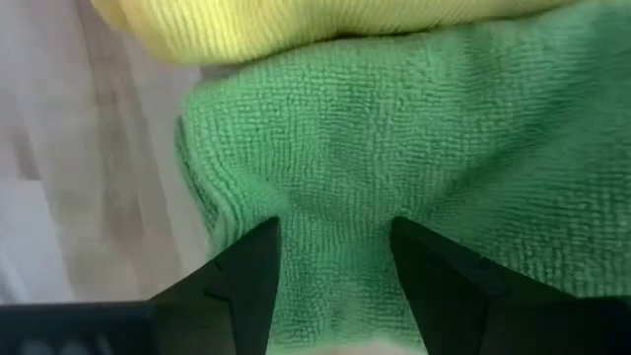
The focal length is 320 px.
Q: Is the cloth located at column 193, row 31 located at a straight-line distance greater than 0.1 m from the gripper's fingertips? True or false?
A: false
Q: Using the wrist camera's axes, express the position of the green towel located at column 452, row 127 relative to the cloth located at column 193, row 31 as left/right, up/down and forward/back distances.
A: right: 0.076 m; down: 0.025 m; forward: 0.010 m
